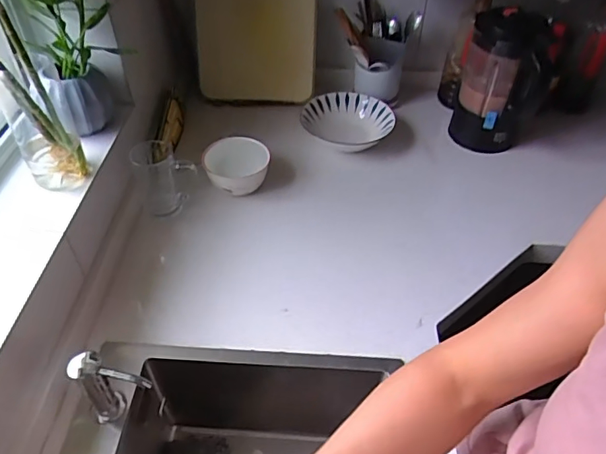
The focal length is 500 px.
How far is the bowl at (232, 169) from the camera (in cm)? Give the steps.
Endpoints: (201, 160), (270, 160)
Real size ≈ 13.7 cm
Size in pixels = 270 − 201 = 69 px
Distance from the camera = focal length × real size ÷ size in pixels = 500 × 13.7 ÷ 69 = 99.3 cm
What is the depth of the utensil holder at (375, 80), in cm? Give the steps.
Endpoints: (386, 39), (375, 98)
Real size ≈ 13.6 cm
Size in pixels = √((386 − 375)² + (98 − 39)²) = 60 px
Distance from the camera = focal length × real size ÷ size in pixels = 500 × 13.6 ÷ 60 = 113.3 cm
